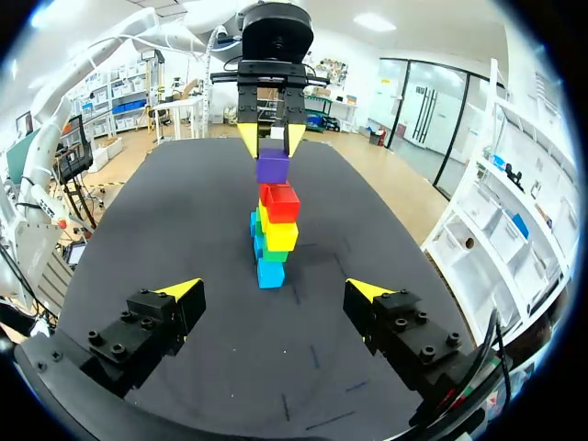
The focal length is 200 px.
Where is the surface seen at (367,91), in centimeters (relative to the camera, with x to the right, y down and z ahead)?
(213.9, -307.9, 381.0)

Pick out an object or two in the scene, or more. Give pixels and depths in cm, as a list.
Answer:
- red cube (281, 199): 20.2 cm
- purple cube (273, 165): 19.0 cm

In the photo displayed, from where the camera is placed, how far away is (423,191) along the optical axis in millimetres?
2434

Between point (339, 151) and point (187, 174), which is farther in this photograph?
point (339, 151)

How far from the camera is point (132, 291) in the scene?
0.197m

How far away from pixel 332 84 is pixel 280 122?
2.477 meters

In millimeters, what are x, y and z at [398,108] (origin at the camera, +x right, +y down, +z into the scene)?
(2662, -2407, 3364)

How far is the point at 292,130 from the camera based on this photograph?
187 mm

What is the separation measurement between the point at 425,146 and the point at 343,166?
151.92 inches

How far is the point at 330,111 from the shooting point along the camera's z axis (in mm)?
4009

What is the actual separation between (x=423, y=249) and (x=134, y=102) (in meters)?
5.241

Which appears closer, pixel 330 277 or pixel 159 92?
pixel 330 277

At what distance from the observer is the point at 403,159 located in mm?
3567

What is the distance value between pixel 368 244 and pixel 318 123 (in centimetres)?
413.9

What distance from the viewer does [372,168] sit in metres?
2.686

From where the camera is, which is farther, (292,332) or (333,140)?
(333,140)

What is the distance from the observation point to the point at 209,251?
0.922 feet

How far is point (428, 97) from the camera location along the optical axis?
2553 millimetres
